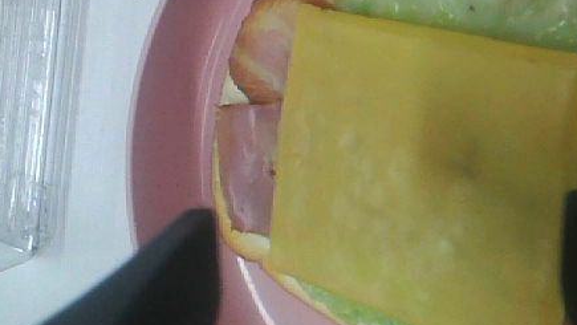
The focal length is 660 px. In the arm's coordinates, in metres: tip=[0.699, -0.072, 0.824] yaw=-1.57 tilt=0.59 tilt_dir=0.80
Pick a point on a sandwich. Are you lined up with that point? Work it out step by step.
Sandwich: pixel (414, 113)
Where the gripper would land: (452, 212)
Error right in the picture ≈ -0.009 m
Error up in the picture ≈ 0.023 m
Picture right, in the arm's axes = (cos(yaw), sin(yaw)) = (cos(-1.57), sin(-1.57)) = (0.001, -1.000)
Picture up, in the arm's axes = (-sin(yaw), cos(yaw)) = (1.000, 0.001)
Move = error right · picture right + error up · picture up = -0.009 · (0.001, -1.000) + 0.023 · (1.000, 0.001) = (0.023, 0.009) m
Target = tip + move = (0.699, -0.072) + (0.023, 0.009) = (0.722, -0.063) m
Length of the move = √(0.023² + 0.009²) = 0.025 m
Lined up (within 0.02 m)? 0.025 ≥ 0.02, so no
